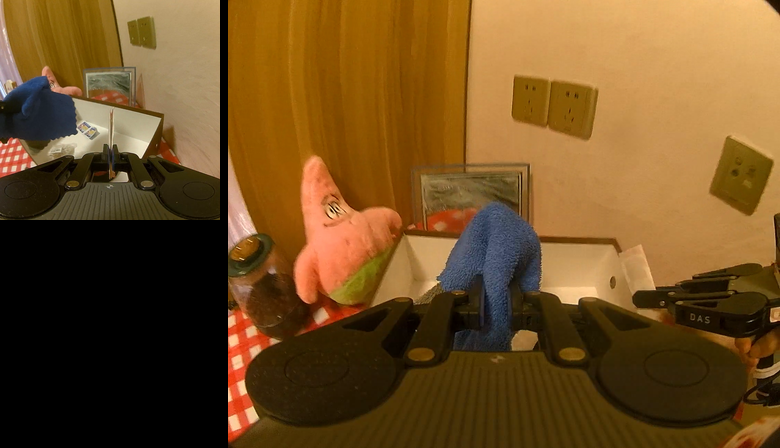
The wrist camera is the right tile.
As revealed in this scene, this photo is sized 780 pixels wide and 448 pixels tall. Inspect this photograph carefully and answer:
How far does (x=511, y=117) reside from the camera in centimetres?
48.2

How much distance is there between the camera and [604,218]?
0.424 metres

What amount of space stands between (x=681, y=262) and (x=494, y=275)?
37.8cm

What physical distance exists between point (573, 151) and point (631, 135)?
0.361ft

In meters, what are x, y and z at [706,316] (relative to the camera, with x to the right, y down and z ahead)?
(0.166, 0.077, 0.141)

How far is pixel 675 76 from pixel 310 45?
541 mm

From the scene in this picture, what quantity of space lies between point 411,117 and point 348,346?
486 millimetres

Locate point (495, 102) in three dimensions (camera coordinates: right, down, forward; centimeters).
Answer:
(-0.2, -23.9, 49.6)

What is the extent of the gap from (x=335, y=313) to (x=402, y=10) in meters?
0.547

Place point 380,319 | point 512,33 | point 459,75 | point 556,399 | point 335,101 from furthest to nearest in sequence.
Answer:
point 459,75
point 512,33
point 335,101
point 380,319
point 556,399

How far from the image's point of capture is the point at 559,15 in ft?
1.060

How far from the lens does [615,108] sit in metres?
0.337

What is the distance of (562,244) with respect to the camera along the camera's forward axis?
382mm

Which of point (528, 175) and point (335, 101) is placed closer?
point (335, 101)

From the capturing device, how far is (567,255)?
39.4cm

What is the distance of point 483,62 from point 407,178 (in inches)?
11.66

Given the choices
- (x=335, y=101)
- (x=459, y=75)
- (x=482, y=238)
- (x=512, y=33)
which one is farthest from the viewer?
(x=459, y=75)

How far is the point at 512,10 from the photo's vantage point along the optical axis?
373 millimetres

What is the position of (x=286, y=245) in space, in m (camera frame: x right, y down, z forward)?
(-0.385, 0.051, 0.356)

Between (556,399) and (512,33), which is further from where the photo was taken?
(512,33)

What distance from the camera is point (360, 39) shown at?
0.310 metres

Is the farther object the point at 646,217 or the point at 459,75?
the point at 459,75

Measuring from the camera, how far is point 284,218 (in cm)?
34.1
